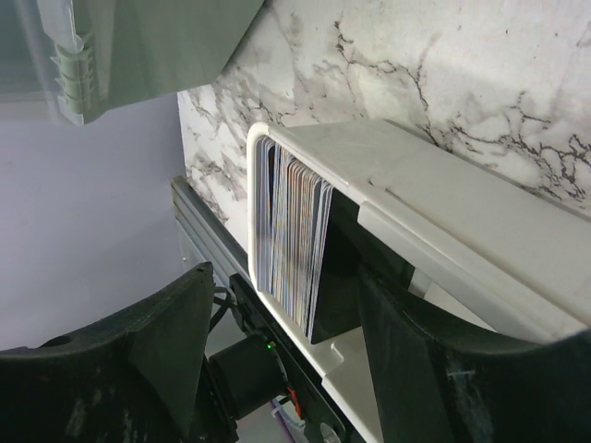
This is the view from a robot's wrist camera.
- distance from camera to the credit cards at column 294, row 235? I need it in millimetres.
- 149 millimetres.
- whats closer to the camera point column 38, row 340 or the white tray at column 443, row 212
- The white tray at column 443, row 212.
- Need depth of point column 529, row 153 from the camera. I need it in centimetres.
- 11.8 centimetres.
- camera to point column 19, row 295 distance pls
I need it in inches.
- 18.5 inches.
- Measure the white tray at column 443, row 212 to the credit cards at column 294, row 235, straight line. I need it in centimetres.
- 6.4 centimetres.
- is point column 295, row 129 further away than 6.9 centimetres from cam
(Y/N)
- Y.
